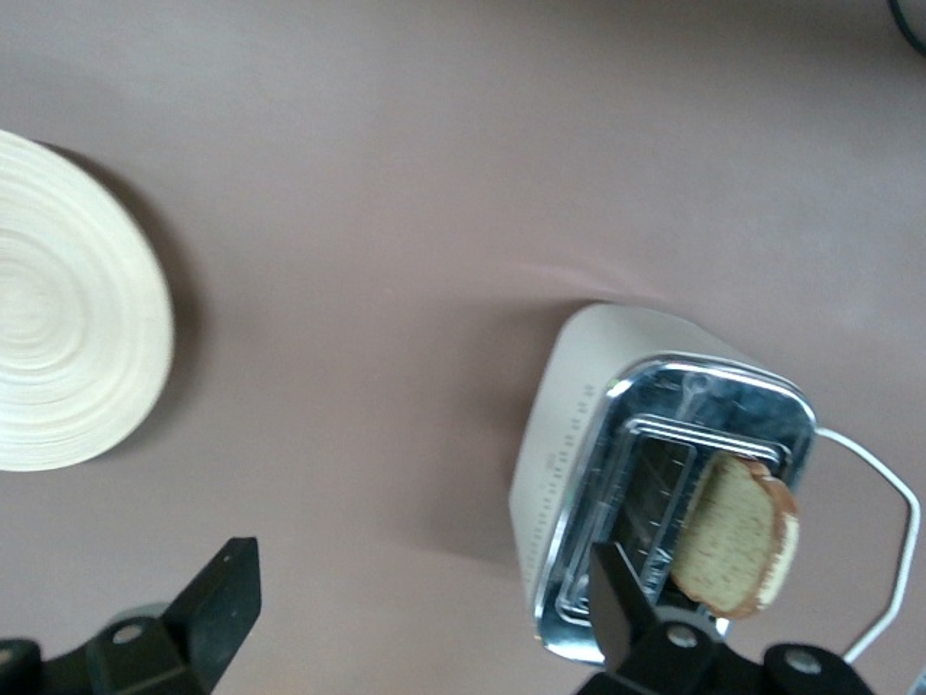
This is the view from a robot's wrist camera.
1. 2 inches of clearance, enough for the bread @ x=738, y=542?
No
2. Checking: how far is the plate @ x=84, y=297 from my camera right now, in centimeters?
49.2 centimeters or so.
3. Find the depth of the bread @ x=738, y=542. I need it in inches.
It's roughly 14.2 inches from the lens.
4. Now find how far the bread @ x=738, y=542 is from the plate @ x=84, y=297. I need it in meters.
Estimated: 0.559 meters.
